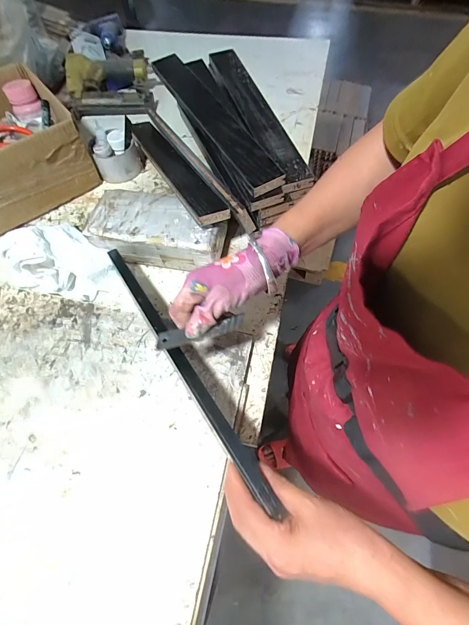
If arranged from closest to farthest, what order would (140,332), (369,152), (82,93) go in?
(369,152) < (140,332) < (82,93)

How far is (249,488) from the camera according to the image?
0.891 ft

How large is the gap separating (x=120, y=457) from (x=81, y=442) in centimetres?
5.4

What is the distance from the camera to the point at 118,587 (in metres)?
0.314

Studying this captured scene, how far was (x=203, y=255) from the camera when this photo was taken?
0.455 m

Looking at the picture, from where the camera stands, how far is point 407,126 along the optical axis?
0.268 meters

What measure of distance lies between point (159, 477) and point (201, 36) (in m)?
1.060

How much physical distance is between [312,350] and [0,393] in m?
0.403

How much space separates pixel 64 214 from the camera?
0.580 metres

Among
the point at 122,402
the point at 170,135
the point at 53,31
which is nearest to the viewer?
the point at 122,402

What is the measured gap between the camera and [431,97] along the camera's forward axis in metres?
0.236

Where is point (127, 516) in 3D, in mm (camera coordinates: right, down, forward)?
(-117, 223, 339)

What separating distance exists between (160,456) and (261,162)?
1.321ft

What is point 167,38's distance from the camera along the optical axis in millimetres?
879

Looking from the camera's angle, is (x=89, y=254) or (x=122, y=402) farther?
(x=89, y=254)

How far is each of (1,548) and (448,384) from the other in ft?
1.472

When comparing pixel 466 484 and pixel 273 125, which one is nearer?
pixel 466 484

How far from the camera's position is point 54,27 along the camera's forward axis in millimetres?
866

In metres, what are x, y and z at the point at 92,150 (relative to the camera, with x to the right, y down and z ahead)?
(-0.269, -0.306, 0.586)

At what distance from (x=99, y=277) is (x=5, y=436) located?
24.0cm

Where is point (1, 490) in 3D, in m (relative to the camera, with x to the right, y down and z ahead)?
(-0.266, 0.203, 0.355)

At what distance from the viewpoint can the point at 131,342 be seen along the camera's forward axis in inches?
17.01

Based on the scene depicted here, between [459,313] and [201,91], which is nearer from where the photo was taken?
[459,313]
